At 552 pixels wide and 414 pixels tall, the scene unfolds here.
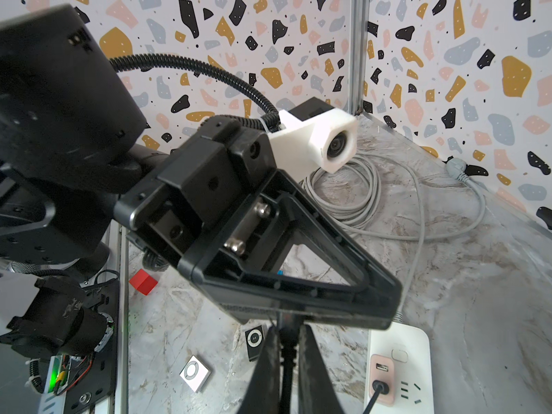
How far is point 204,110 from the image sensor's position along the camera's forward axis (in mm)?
583

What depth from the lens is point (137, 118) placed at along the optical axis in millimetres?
127

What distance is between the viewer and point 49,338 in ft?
1.094

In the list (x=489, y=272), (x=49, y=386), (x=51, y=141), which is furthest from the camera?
(x=49, y=386)

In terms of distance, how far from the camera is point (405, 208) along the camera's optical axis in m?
0.453

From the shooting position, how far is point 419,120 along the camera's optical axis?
1.790ft

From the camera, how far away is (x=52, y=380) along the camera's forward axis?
0.402 meters

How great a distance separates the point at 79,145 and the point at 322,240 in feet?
0.403

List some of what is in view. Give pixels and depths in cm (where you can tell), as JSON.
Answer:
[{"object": "thin black cable", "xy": [286, 372]}, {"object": "pink USB charger", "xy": [382, 376], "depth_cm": 24.6}]

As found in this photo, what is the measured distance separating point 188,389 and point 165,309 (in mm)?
137

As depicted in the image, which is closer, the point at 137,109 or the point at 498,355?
the point at 137,109

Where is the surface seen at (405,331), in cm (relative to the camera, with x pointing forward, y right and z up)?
(30.5, 17.7, -15.8)

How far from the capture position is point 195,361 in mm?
364

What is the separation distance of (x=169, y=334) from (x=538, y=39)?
2.326 feet

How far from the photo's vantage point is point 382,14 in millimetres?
518

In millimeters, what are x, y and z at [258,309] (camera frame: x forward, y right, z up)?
(100, -7, -41)

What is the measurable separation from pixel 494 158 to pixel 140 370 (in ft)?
2.363

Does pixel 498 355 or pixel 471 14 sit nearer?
pixel 498 355
